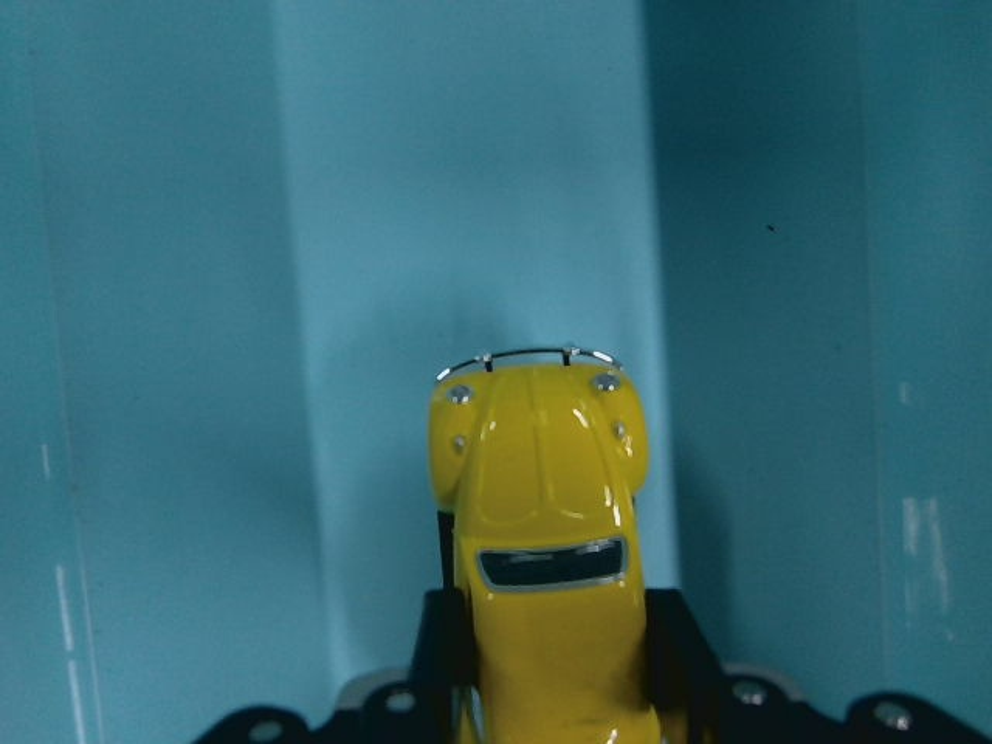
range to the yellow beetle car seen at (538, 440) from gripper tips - 2 in
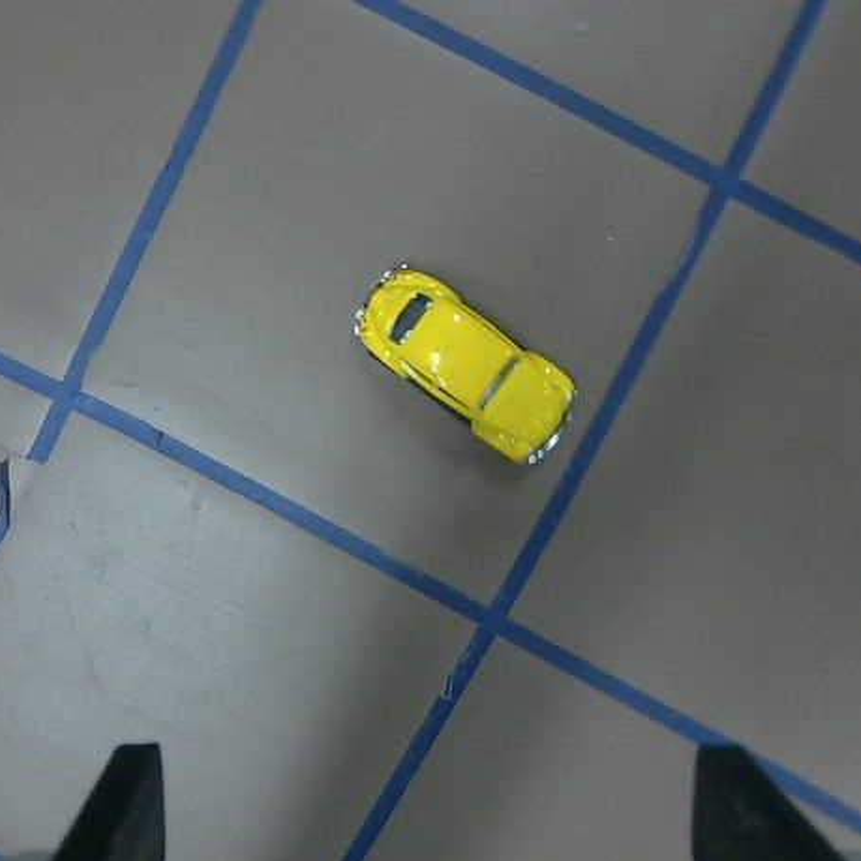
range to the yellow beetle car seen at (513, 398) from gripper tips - 10 in
